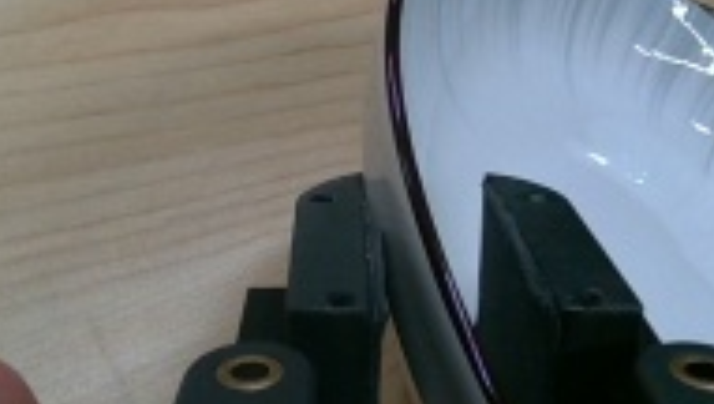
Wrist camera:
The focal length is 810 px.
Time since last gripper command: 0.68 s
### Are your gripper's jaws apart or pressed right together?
They are apart, with the rim of a dish between them.

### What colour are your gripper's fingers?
Black

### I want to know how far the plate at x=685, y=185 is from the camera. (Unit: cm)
20.1 centimetres

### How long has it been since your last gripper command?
0.68 s

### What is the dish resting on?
The dish is on a light wooden surface.

